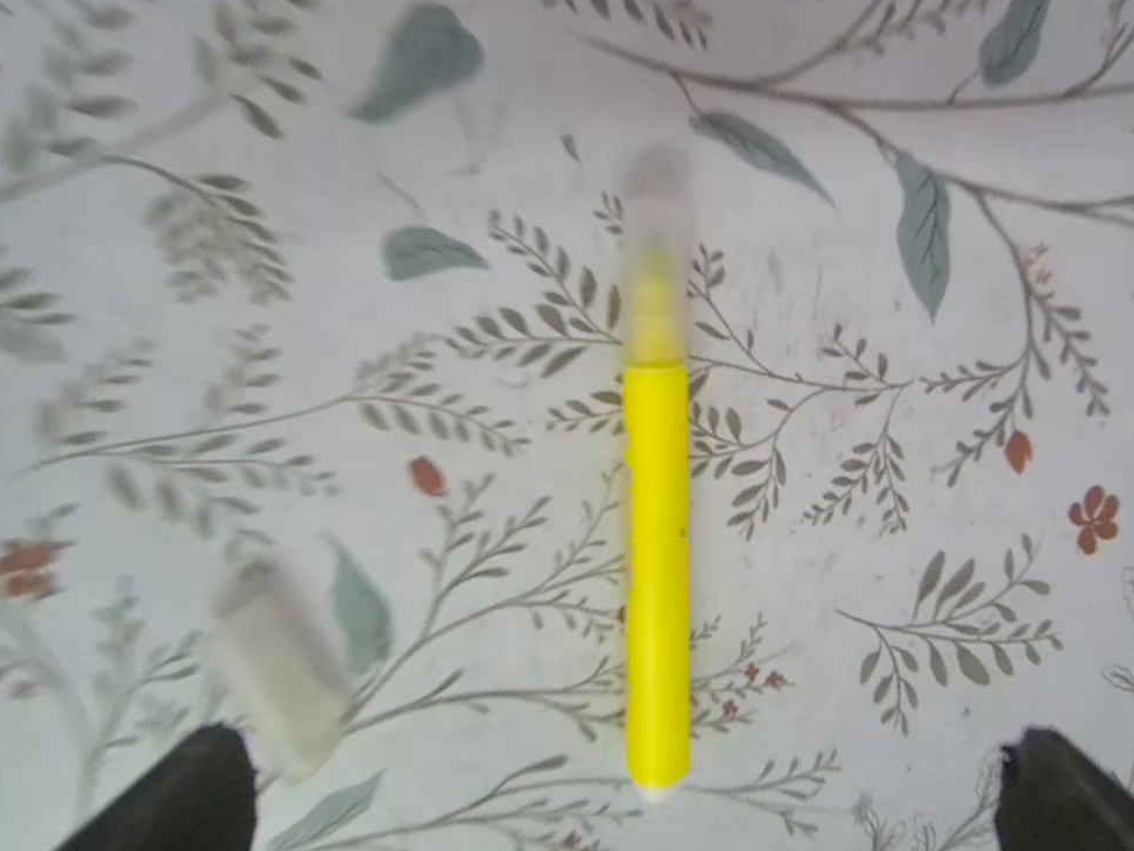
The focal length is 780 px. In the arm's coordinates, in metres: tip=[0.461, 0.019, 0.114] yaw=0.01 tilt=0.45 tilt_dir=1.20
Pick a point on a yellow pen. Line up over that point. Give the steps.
Yellow pen: at (656, 394)
Where the gripper would land: (552, 530)
Offset right in the image ≈ 0.022 m
Offset up in the image ≈ 0.032 m
Image right, in the arm's axes = (cos(yaw), sin(yaw)) = (cos(0.01), sin(0.01)) = (1.000, 0.010)
Image up, in the arm's axes = (-sin(yaw), cos(yaw)) = (-0.010, 1.000)
Move = offset right × image right + offset up × image up = 0.022 × (1.000, 0.010) + 0.032 × (-0.010, 1.000) = (0.022, 0.032) m
Goal = tip + move = (0.461, 0.019) + (0.022, 0.032) = (0.483, 0.051) m
Length of the move = √(0.022² + 0.032²) = 0.039 m
Already lined up (within 0.02 m)? 0.039 ≥ 0.02, so no
